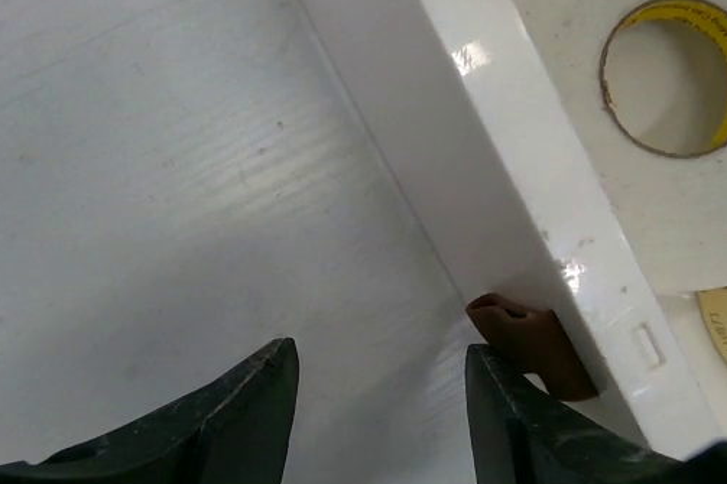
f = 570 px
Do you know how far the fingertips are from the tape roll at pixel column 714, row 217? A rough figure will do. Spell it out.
ninety-three millimetres
